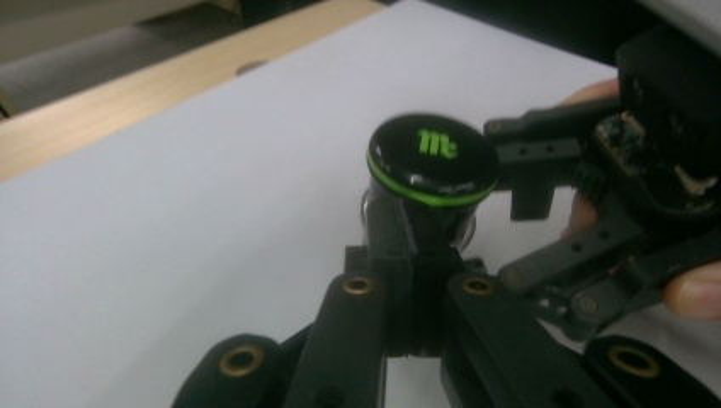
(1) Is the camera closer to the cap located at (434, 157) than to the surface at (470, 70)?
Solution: Yes.
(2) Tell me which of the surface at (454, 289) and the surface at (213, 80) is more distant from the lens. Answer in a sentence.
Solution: The surface at (213, 80) sits farther back.
